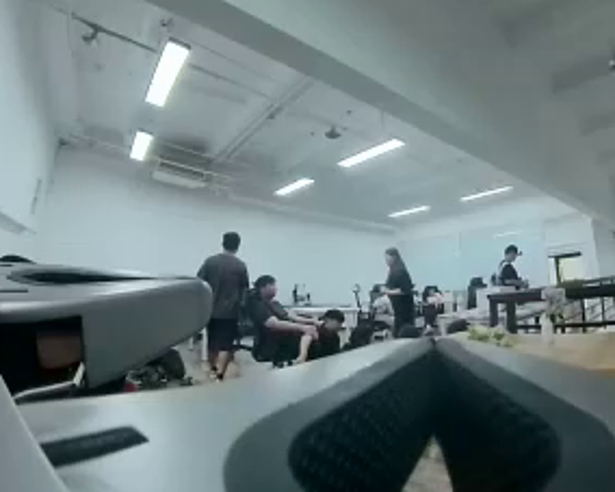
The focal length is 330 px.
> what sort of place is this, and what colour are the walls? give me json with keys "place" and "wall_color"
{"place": "large indoor workspace", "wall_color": "white"}
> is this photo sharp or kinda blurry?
it's fairly soft and blurry, with little fine detail on the people in the background.
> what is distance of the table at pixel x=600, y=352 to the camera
Close to 0.98 meters.
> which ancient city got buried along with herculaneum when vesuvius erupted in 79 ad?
pompeii
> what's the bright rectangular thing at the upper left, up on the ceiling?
a ceiling light
